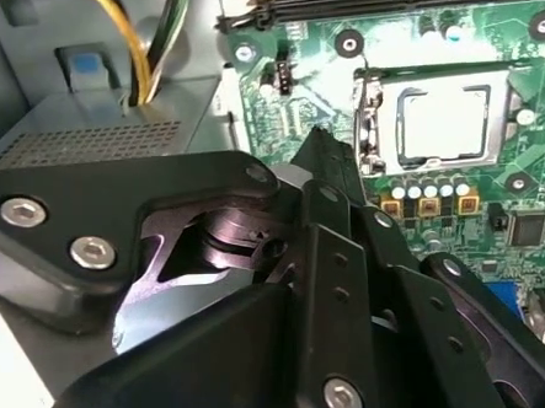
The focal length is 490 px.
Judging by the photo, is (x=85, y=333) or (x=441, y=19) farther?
(x=441, y=19)

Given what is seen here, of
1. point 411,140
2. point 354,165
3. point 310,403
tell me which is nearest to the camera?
point 310,403

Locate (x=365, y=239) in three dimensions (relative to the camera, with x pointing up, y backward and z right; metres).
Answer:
(-0.009, -0.119, 0.023)

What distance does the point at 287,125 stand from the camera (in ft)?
0.732

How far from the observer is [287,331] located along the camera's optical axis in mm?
80

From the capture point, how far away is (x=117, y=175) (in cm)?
9.4

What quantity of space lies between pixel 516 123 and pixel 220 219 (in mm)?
155

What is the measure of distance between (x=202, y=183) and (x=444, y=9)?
13.3 cm

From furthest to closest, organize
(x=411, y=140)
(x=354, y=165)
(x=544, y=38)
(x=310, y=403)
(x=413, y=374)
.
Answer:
1. (x=411, y=140)
2. (x=544, y=38)
3. (x=354, y=165)
4. (x=413, y=374)
5. (x=310, y=403)

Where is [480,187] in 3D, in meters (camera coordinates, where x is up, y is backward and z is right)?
(0.008, -0.231, 0.100)

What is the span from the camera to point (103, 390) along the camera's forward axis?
0.060 m

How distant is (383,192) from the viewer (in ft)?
0.773

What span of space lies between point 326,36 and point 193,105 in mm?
61

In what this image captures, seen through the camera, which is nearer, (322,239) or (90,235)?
(90,235)

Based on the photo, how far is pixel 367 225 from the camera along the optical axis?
0.123 metres

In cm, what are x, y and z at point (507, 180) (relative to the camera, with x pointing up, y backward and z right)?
(1.1, -22.7, 11.2)

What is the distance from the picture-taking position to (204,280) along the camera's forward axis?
11.3cm

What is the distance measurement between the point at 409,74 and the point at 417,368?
14.7 cm

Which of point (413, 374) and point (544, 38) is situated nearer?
point (413, 374)

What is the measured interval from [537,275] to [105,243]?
0.831ft

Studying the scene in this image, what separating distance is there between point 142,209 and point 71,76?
16.8cm

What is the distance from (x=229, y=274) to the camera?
4.74 inches

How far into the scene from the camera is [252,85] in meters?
0.212
